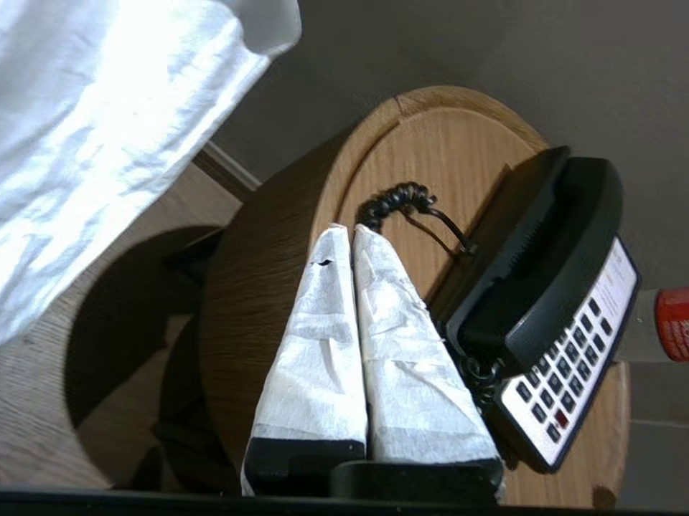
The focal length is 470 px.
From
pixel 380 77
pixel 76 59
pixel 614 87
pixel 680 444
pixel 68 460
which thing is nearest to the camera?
pixel 76 59

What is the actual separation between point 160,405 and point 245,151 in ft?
1.576

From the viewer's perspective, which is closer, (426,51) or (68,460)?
(426,51)

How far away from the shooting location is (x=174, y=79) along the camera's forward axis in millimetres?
206

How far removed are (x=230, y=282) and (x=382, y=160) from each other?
145 mm

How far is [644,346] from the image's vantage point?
0.449 m

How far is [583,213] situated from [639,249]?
1.325 ft

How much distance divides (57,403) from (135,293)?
210mm

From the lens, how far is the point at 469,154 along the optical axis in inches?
16.01

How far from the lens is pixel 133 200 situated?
23.1 centimetres

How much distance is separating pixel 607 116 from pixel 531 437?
0.370 metres

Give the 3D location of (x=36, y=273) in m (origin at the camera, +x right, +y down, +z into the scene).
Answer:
(-0.144, 0.007, 0.206)

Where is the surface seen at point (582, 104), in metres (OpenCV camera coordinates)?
(0.253, -0.164, 0.520)

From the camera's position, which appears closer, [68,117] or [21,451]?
[68,117]

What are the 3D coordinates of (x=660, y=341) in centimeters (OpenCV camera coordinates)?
(28.2, 7.5, 43.7)

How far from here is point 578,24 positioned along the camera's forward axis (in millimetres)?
456

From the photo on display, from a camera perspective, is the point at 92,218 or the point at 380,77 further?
the point at 380,77

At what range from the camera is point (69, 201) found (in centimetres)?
20.8

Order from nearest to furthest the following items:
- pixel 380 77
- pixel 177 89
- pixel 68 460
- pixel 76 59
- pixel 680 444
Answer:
1. pixel 76 59
2. pixel 177 89
3. pixel 380 77
4. pixel 68 460
5. pixel 680 444

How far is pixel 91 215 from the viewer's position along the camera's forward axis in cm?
22.0

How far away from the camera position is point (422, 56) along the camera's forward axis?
535 millimetres

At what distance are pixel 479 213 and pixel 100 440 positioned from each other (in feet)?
2.294

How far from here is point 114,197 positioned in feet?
0.737
